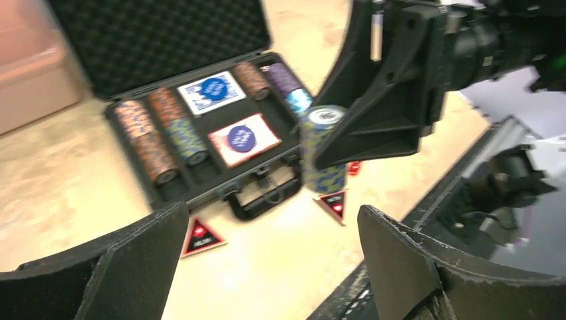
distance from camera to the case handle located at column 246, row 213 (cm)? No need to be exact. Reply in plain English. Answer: The distance between the lens and the case handle is 44cm.
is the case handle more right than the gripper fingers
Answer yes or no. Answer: No
